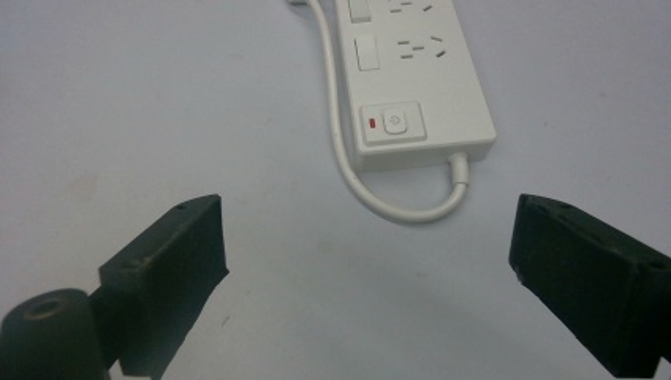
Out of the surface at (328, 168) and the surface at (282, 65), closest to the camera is the surface at (328, 168).
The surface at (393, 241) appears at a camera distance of 21 cm.
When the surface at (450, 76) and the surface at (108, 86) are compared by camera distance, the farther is the surface at (108, 86).
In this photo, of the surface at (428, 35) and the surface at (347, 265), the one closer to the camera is the surface at (347, 265).
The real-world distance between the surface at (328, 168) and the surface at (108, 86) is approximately 19 cm.
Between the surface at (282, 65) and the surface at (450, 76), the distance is 12 cm.
